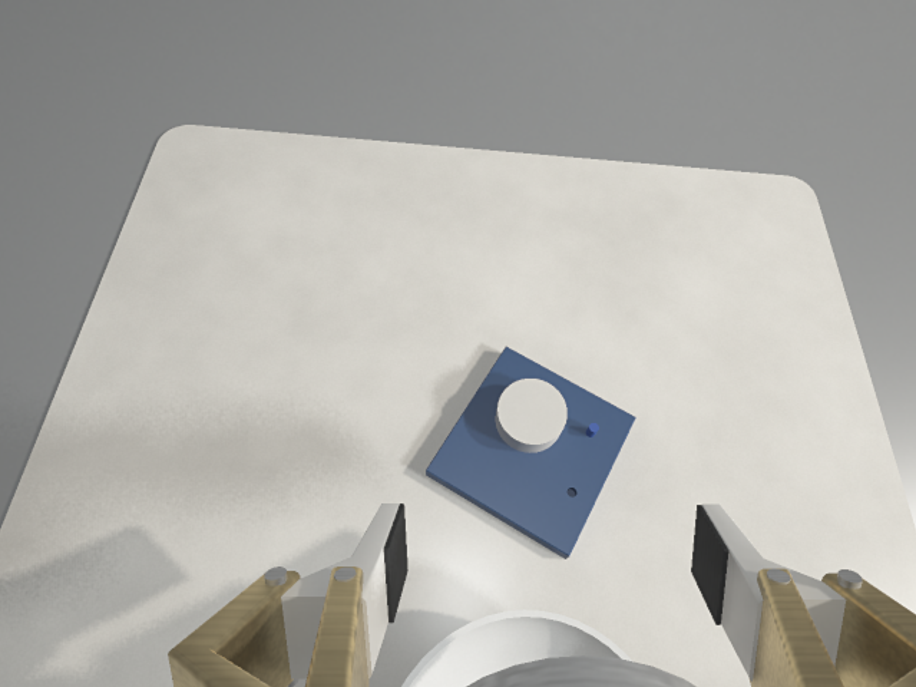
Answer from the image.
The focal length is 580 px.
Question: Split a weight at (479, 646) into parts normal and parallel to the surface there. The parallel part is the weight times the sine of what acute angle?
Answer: 53 deg.

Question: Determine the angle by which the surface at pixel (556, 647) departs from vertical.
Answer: 40 deg.

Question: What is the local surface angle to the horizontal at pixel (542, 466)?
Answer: 0 deg.

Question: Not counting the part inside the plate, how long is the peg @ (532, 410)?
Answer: 0.4 inches.

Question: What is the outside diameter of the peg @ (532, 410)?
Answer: 1.1 inches.

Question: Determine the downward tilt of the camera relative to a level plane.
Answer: 63 deg.

